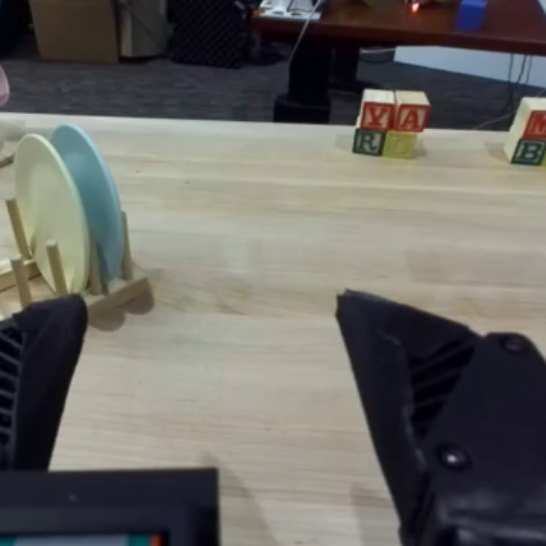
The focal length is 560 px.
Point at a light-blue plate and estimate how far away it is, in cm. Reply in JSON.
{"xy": [72, 143], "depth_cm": 36.5}
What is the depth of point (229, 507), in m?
0.291
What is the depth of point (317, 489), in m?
0.300
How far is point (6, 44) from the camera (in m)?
3.245
